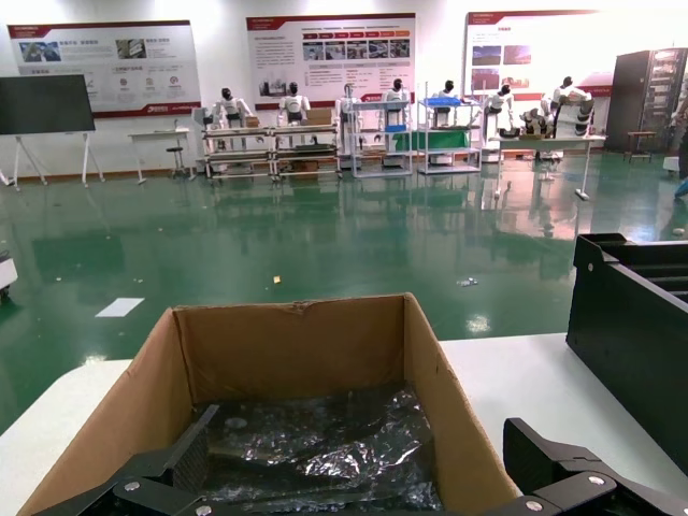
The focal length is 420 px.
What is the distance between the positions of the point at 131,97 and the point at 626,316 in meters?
7.289

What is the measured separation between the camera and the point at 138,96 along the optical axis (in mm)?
6356

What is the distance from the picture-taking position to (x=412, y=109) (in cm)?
642.1

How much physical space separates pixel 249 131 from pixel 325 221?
2.613 meters

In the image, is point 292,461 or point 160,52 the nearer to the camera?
point 292,461

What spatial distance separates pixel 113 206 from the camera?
516.9cm

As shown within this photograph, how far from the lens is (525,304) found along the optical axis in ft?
8.036

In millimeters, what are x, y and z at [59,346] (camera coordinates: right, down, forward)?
(-1481, 477, 2198)

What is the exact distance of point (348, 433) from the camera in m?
0.398

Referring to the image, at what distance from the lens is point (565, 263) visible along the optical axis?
9.841ft

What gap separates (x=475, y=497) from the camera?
0.266m

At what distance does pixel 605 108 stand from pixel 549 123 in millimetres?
3164

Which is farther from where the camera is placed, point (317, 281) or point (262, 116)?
point (262, 116)

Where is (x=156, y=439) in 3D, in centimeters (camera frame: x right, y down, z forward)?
(-16.1, 15.9, 36.4)

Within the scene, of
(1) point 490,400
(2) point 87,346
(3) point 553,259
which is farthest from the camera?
(3) point 553,259

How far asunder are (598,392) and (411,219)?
368.5cm

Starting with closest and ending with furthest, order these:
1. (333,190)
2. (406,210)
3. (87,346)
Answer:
(87,346) → (406,210) → (333,190)

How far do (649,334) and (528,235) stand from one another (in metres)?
3.433

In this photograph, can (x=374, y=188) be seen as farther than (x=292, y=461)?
Yes

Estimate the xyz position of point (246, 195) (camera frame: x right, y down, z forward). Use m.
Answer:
(-1.194, -0.770, 5.340)

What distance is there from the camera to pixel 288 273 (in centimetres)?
304.1

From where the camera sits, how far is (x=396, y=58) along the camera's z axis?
6327 mm

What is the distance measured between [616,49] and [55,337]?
761.5 centimetres
